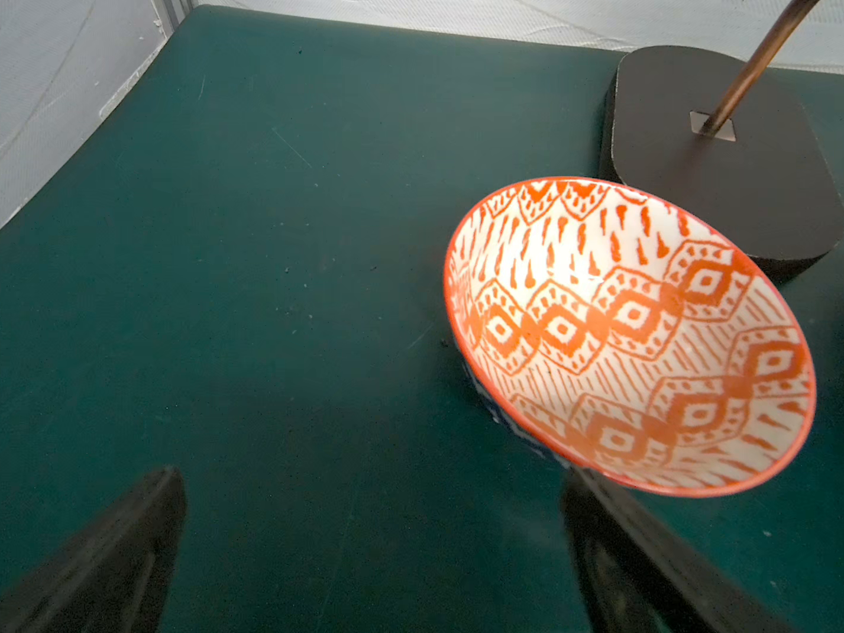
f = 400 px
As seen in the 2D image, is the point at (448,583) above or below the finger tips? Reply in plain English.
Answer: In the 2D image, the point at (448,583) is below the finger tips.
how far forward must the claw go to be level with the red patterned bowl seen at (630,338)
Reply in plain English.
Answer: Along the tool axis, the red patterned bowl seen at (630,338) sits beyond the tool tip by 0.072 m.
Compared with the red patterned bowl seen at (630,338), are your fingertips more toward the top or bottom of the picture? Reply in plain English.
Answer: The fingertips are closer to the bottom edge than the red patterned bowl seen at (630,338).
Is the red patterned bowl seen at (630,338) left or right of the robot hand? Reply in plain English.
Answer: For alignment with the red patterned bowl seen at (630,338), the direction of travel is right.
